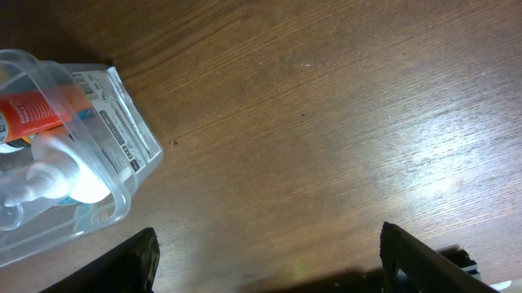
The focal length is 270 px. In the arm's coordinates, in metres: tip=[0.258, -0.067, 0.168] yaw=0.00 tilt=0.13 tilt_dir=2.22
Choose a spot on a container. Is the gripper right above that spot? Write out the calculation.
Container: at (103, 145)
Spot straight below the gripper: (273, 123)
Error right in the image ≈ -0.123 m
Error up in the image ≈ 0.000 m
Image right, in the arm's axes = (cos(yaw), sin(yaw)) = (cos(0.00), sin(0.00)) = (1.000, 0.000)
Image up, in the arm's axes = (-sin(yaw), cos(yaw)) = (0.000, 1.000)
Move = error right * image right + error up * image up = -0.123 * (1.000, 0.000) + 0.000 * (0.000, 1.000) = (-0.123, 0.000) m
Goal = tip + move = (0.258, -0.067) + (-0.123, 0.000) = (0.135, -0.067) m
Distance to move = sqrt((-0.123)^2 + 0.000^2) = 0.123 m
Lined up (within 0.02 m)? 0.123 >= 0.02, so no
